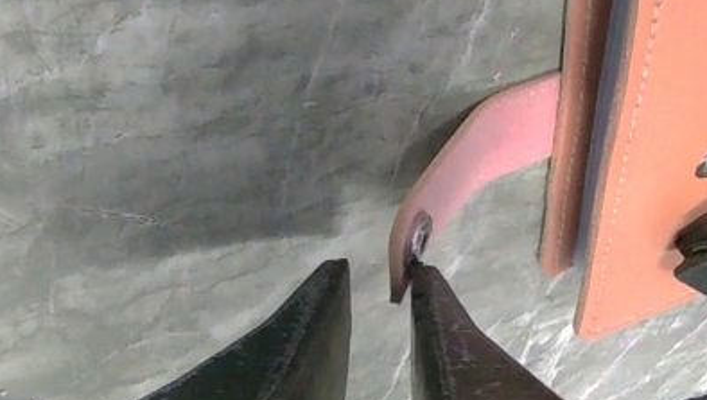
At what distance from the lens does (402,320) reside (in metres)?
0.191

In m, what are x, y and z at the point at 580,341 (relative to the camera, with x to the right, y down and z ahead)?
(0.069, 0.043, 0.230)

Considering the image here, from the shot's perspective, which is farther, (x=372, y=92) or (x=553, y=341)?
(x=553, y=341)

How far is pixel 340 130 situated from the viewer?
0.478 ft

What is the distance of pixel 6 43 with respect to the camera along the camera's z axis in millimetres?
115

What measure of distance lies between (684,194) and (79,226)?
11.7cm

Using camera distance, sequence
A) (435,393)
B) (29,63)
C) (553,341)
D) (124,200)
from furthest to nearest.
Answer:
1. (553,341)
2. (124,200)
3. (29,63)
4. (435,393)

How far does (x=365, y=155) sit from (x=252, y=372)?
0.223ft

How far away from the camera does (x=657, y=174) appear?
14.6cm

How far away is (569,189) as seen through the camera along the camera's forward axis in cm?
17.5

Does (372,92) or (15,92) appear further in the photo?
(372,92)

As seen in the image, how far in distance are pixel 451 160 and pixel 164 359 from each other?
0.075m

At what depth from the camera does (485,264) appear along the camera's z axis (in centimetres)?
18.9

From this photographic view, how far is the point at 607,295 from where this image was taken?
17.3 cm

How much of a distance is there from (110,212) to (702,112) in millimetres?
108

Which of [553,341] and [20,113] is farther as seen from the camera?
[553,341]

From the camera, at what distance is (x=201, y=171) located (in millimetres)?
141

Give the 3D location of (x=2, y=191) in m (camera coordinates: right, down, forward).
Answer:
(-0.056, -0.001, 0.129)

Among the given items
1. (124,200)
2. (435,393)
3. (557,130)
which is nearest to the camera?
(435,393)

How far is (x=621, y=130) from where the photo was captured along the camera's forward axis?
0.136 metres

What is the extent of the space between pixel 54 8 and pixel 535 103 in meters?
0.091

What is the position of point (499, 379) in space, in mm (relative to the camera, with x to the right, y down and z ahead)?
(17, 20, 88)
